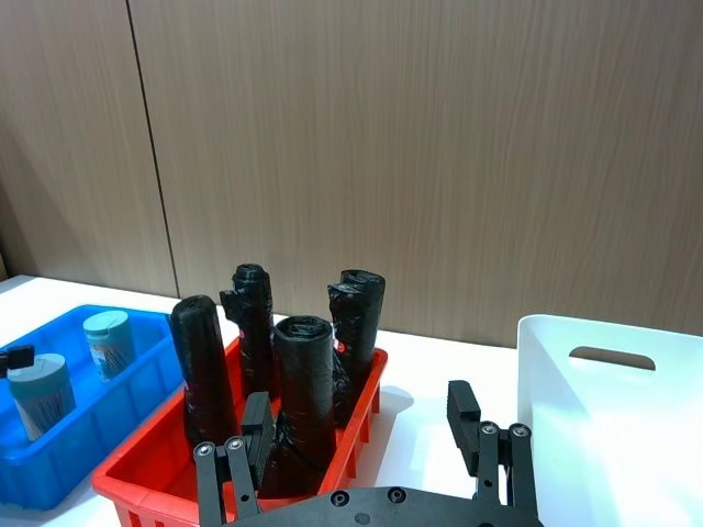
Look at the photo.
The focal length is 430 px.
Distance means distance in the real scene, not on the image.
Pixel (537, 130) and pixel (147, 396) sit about 53.4 cm from each other.
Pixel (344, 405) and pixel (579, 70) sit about 43.6 cm from each other.
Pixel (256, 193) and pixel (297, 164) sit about 8.2 cm from each other.
